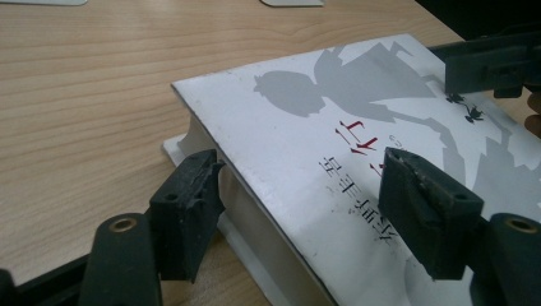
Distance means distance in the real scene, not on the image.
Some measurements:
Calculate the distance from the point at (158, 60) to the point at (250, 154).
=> Around 11.5 centimetres.
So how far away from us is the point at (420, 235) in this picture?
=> About 7.2 centimetres from the camera.
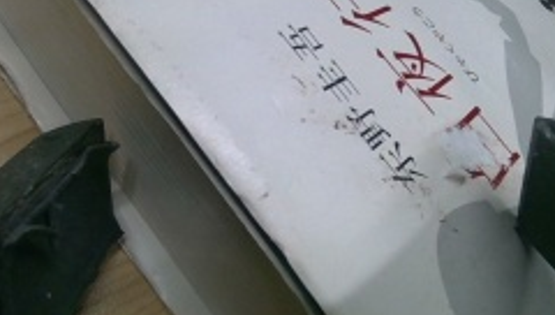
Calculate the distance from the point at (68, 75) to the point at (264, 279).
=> Around 5.1 centimetres.
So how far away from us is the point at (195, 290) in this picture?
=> About 10.4 centimetres from the camera.
